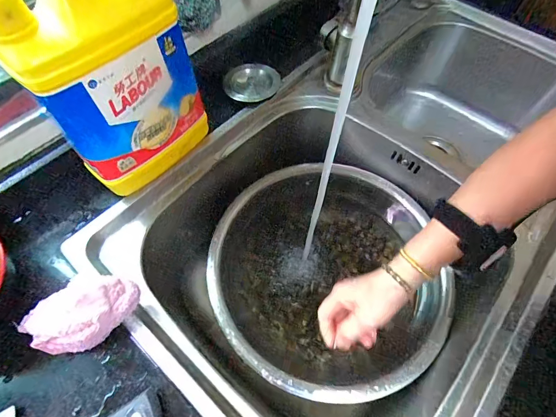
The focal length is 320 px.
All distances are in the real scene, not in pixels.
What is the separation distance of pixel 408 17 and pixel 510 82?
0.753 ft

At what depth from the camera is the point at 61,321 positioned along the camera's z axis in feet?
0.903

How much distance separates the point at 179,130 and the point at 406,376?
0.394 meters

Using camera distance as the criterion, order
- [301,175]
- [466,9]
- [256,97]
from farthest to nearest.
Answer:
[466,9] → [301,175] → [256,97]

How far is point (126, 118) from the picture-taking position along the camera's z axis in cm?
31.3

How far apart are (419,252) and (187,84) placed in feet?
1.011

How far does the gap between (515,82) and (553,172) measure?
0.449 metres

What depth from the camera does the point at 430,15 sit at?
618mm

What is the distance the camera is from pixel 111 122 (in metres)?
0.304

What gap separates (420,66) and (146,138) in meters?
0.588

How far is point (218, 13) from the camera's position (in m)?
0.432

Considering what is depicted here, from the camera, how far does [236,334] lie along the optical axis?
0.394m

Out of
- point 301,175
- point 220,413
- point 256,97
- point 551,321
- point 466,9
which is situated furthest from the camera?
point 466,9

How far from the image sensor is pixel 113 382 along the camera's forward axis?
11.65 inches

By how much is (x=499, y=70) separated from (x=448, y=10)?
0.494ft

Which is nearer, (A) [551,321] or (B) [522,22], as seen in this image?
(A) [551,321]

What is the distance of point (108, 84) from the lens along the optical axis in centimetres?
28.2

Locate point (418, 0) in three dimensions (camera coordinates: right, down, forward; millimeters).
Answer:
(271, -401, 618)

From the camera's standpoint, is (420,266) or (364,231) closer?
(420,266)

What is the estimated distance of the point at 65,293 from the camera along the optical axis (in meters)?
0.305

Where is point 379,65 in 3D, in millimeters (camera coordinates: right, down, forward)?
(214, -301, 674)

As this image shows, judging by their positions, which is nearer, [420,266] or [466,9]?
[420,266]

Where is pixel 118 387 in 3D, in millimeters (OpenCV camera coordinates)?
(-146, 164, 293)
